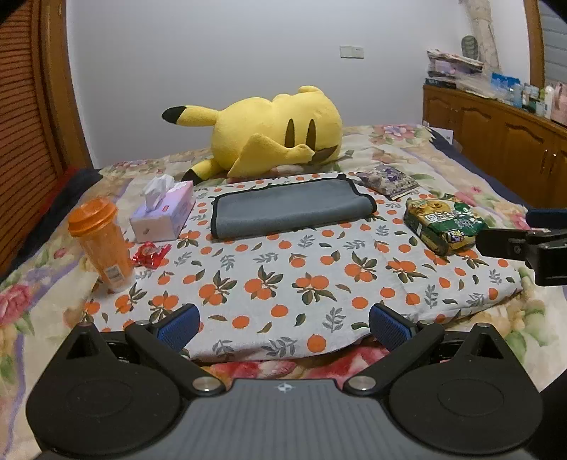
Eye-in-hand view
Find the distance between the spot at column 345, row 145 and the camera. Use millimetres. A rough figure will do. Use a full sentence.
The distance from the camera to the spot at column 345, row 145 is 904 mm.

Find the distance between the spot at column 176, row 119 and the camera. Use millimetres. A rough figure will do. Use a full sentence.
The distance from the camera to the spot at column 176, row 119 is 637 mm.

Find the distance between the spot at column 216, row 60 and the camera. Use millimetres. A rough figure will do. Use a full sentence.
The distance from the camera to the spot at column 216, row 60 is 1343 mm.

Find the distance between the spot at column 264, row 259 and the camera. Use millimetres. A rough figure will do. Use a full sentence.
The distance from the camera to the spot at column 264, row 259 is 400 mm.

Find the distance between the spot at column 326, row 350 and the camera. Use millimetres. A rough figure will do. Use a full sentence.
The distance from the camera to the spot at column 326, row 350 is 266 mm.

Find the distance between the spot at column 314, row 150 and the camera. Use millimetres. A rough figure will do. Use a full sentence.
The distance from the camera to the spot at column 314, row 150 is 703 mm.

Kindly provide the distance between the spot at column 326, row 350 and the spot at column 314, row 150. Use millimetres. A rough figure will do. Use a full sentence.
From the spot at column 326, row 350 to the spot at column 314, row 150 it is 580 mm.

